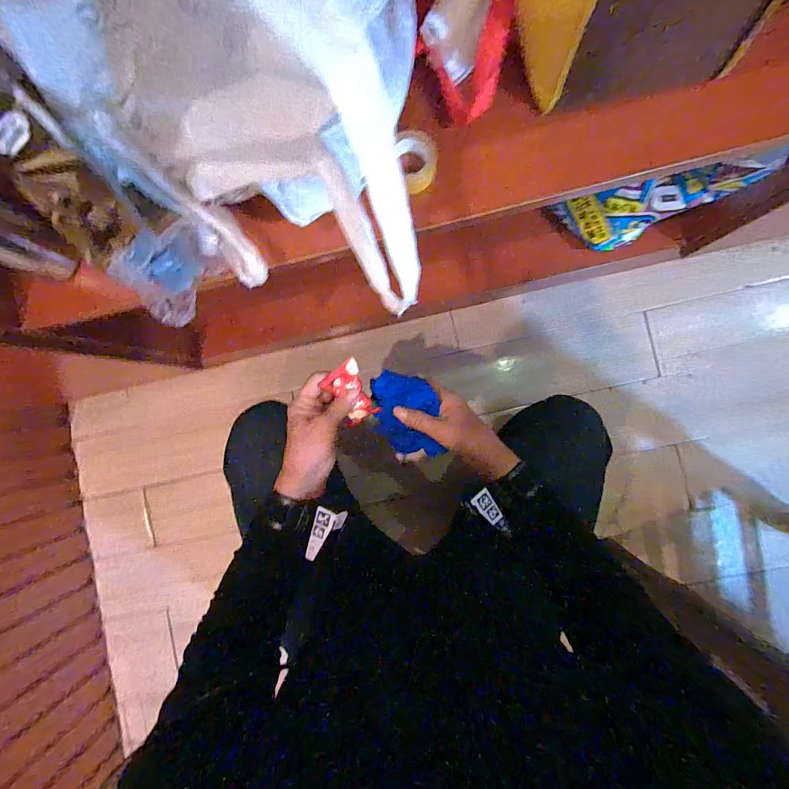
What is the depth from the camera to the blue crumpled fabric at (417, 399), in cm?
45.5
